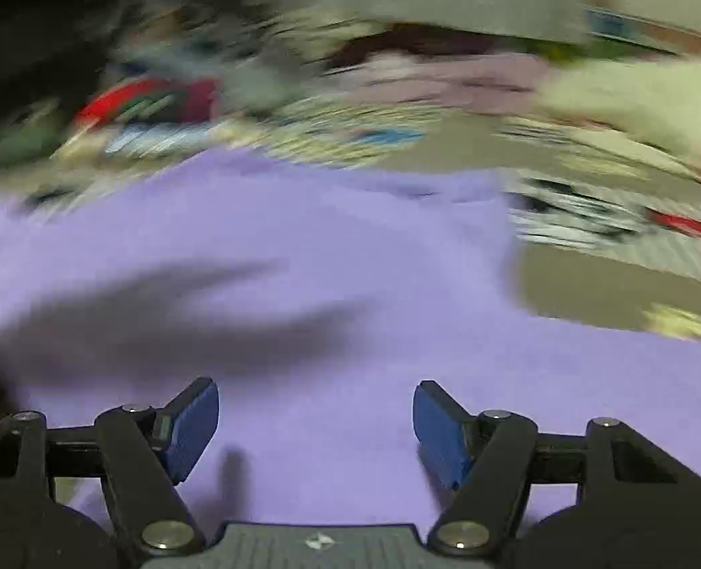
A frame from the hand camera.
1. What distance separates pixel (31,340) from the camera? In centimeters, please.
21.6 centimeters
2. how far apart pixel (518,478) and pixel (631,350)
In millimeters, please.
188 millimeters
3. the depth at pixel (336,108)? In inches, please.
46.7 inches
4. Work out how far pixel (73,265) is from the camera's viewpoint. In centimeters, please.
29.1 centimeters
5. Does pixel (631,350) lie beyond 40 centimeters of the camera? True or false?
false
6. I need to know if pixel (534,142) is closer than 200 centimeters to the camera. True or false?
true
